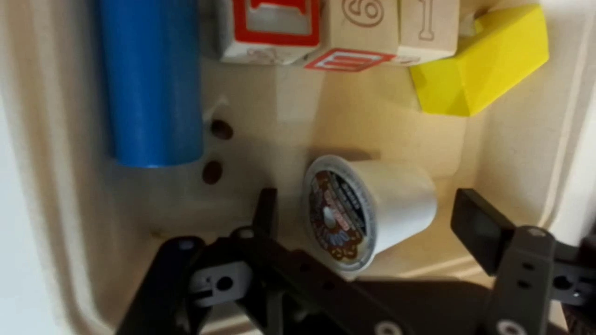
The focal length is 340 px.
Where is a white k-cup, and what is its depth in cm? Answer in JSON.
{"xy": [402, 200], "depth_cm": 13.5}
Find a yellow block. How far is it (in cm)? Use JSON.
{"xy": [484, 65], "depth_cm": 15.4}
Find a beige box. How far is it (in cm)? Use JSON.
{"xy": [517, 140], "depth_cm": 19.9}
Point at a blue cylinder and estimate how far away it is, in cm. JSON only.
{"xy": [153, 88], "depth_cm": 10.9}
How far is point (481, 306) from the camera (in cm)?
8.5
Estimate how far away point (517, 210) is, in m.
0.202
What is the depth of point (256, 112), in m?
0.147
